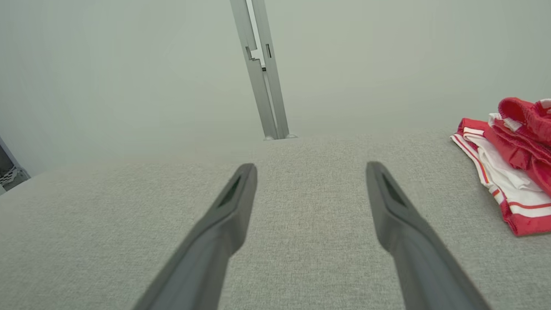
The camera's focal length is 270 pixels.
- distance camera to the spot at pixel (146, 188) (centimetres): 42.3
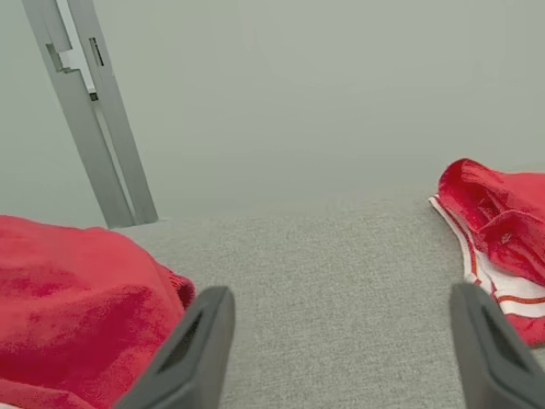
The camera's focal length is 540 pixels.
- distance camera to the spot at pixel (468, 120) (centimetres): 78.4
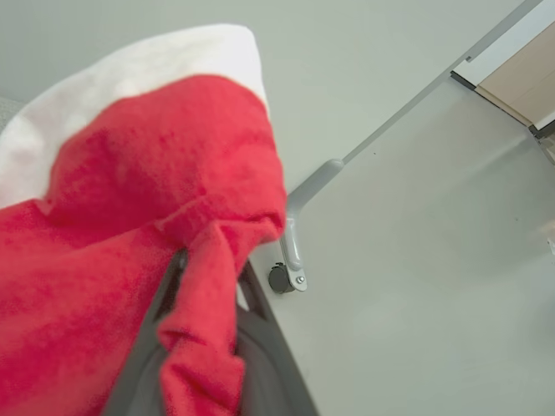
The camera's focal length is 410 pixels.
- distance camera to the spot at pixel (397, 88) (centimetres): 73.3
